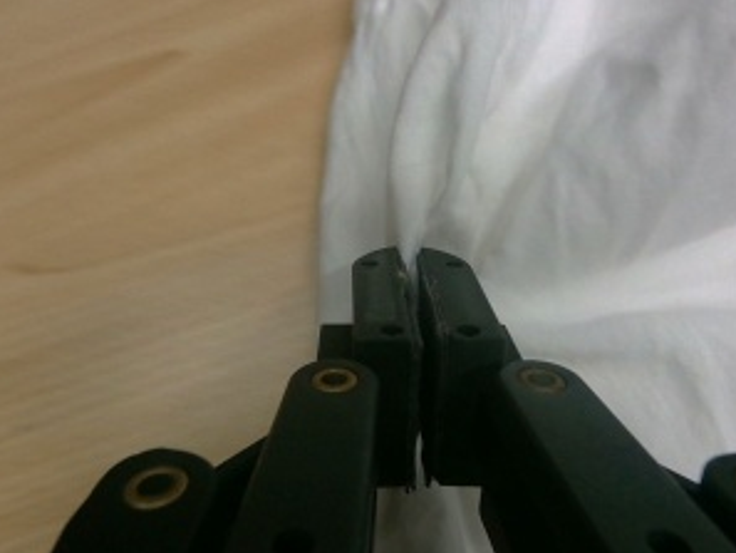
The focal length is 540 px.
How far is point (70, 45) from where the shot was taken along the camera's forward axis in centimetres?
16.3

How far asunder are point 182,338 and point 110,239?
0.04m

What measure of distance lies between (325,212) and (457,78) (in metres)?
0.05

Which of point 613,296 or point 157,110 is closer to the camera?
point 613,296

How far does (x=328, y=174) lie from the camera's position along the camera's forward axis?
13.0 cm

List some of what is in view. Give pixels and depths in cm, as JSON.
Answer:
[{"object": "white garment", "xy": [628, 167], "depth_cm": 11.2}]

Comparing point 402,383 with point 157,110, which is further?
point 157,110

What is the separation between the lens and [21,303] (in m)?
0.13

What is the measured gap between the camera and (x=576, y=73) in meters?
0.13

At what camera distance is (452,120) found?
0.415ft

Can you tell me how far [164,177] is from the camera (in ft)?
0.47

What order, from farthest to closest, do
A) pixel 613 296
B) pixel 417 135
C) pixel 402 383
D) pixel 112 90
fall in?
pixel 112 90 > pixel 417 135 > pixel 613 296 > pixel 402 383

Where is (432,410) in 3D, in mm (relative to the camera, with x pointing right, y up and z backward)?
(10, -20, -80)

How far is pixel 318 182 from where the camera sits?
0.445ft

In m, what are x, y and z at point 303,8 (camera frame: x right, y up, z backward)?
(-0.019, 0.080, -0.160)

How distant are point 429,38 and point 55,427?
0.13 m

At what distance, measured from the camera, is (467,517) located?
0.289 feet

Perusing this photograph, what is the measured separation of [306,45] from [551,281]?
0.328ft
